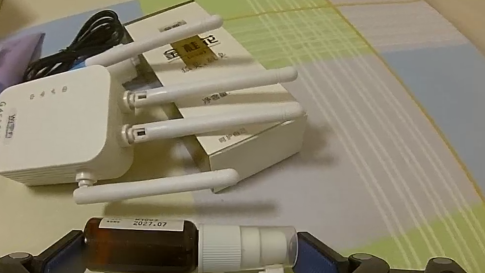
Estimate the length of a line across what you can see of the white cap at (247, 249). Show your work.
Actual size ≈ 1.6 cm
Edge pixels: (247, 226), (247, 269)
Apparent size = 269 − 226 = 43 px
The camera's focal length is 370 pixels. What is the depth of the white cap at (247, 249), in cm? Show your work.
Distance = focal length × actual size ÷ apparent size = 370 × 1.6 ÷ 43 = 13.8 cm
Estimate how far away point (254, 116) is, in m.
0.18
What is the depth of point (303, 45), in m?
0.28
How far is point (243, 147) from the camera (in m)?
0.18
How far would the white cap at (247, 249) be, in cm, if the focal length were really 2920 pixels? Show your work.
Distance = focal length × actual size ÷ apparent size = 2920 × 1.6 ÷ 43 = 108.7 cm
